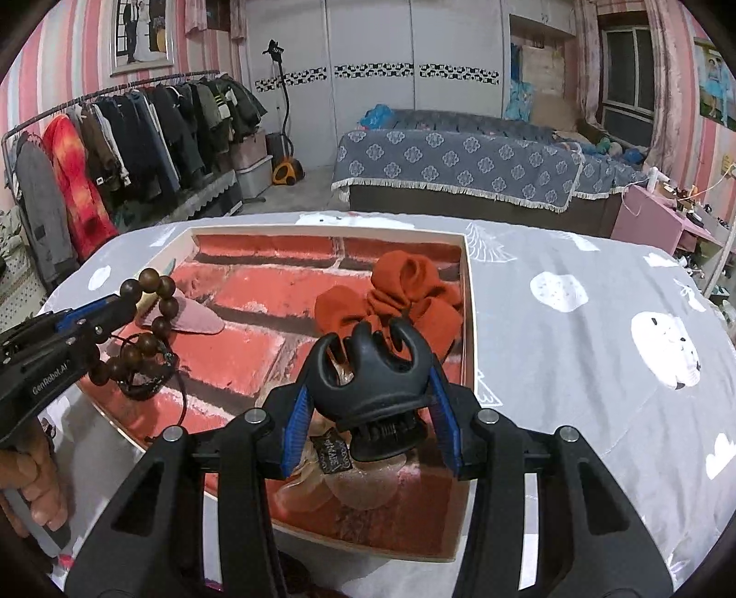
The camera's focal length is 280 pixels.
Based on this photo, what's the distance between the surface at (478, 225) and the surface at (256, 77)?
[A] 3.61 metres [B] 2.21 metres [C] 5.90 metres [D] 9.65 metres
A
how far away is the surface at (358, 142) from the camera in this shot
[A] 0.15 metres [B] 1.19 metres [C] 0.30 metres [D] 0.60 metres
B
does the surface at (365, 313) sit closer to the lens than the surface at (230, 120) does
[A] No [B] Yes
B
